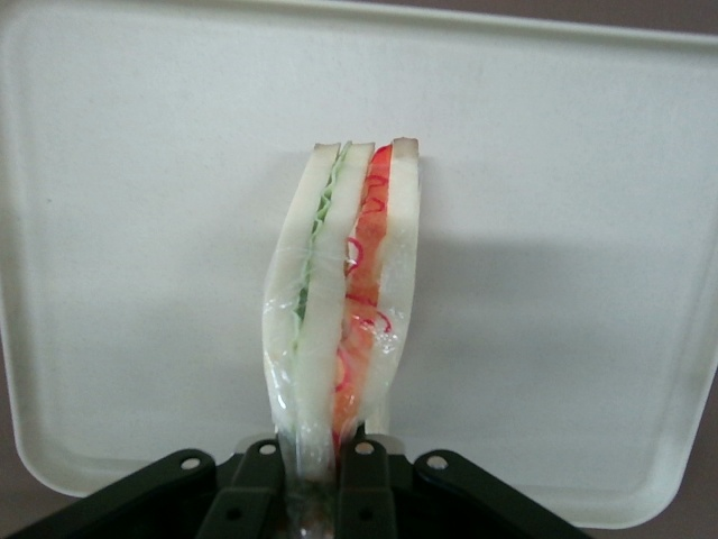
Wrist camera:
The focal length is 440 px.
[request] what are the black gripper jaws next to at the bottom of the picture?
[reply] the black gripper jaws are next to the lower end of the wrapped sandwich.
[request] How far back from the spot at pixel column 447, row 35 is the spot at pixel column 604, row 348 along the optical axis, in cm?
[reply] 4.0 cm
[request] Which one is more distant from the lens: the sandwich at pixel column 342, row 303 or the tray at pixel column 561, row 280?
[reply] the tray
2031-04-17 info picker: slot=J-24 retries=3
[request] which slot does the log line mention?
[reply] the log line mentions slot J-24.
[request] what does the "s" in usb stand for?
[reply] serial
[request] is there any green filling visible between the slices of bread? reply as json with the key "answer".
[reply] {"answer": "yes"}
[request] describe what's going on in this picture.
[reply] a black two-sided gripper is at the end of a plastic-wrapped white-bread sandwich with green and orange-red fillings, with a plain white tray behind it.
